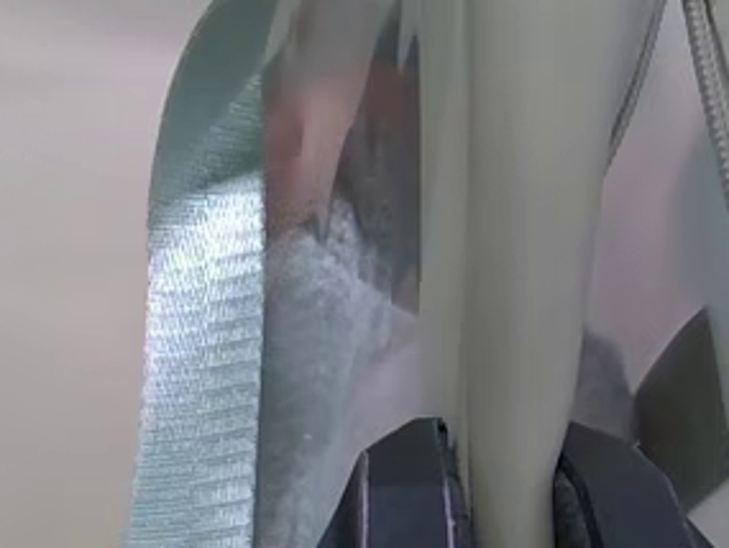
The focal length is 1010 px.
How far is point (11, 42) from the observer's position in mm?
301

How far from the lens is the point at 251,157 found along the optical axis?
172 mm

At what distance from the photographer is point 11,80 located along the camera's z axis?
0.958ft

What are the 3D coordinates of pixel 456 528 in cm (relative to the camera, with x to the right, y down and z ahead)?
(0.6, 1.8, 6.9)

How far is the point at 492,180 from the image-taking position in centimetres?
8.9

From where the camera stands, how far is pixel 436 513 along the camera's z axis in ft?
0.230

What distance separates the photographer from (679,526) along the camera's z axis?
0.068m

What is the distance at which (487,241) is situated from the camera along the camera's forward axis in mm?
87

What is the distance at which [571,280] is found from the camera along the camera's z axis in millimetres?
84

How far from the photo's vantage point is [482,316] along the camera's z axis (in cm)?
8.4
